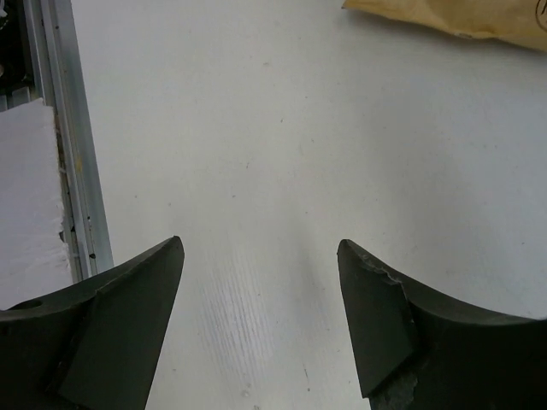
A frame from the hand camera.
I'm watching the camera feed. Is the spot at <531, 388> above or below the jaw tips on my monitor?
below
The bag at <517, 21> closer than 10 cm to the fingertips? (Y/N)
N
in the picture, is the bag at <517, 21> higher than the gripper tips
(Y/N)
Y
